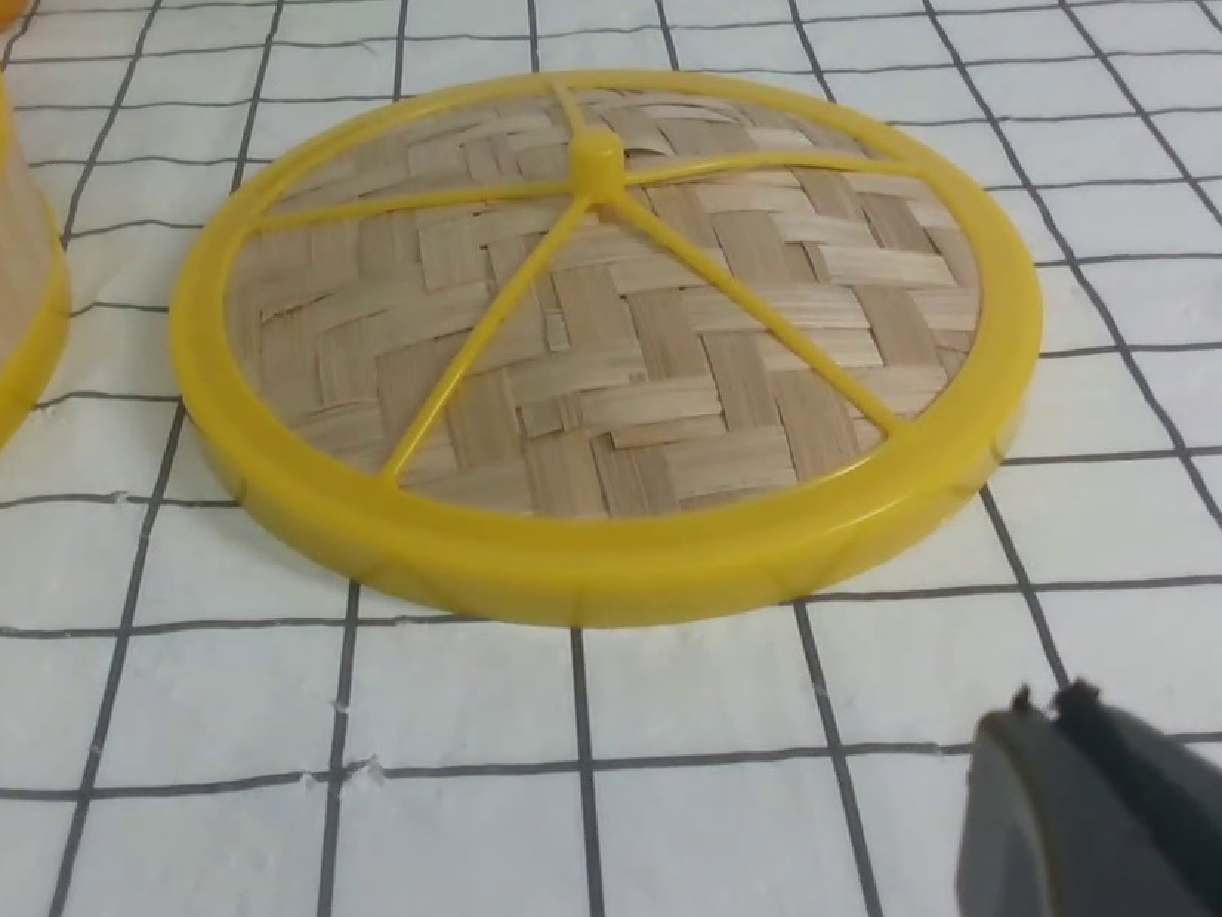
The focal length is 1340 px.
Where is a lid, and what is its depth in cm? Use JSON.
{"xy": [607, 348], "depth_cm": 30.7}
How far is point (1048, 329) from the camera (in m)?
0.352
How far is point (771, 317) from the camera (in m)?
0.312
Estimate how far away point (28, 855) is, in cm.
25.4
